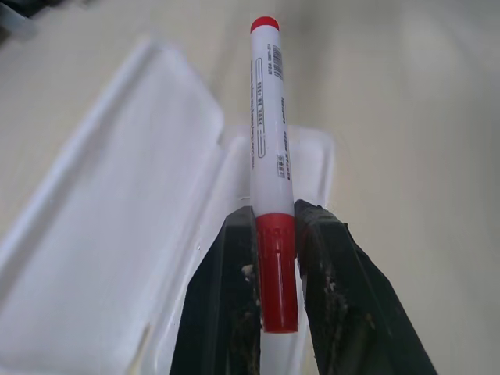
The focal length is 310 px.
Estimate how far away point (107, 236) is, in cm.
16.3
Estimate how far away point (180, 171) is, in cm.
21.3
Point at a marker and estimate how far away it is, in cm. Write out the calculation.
Location: (271, 195)
Endpoints: (250, 176), (290, 173)
Size in pixels = sqrt((290 - 250)^2 + (176 - 173)^2) = 40 px
Actual size ≈ 1.4 cm
Depth = focal length * actual size / size in pixels = 310 * 1.4 / 40 = 10.8 cm
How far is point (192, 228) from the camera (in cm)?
22.1
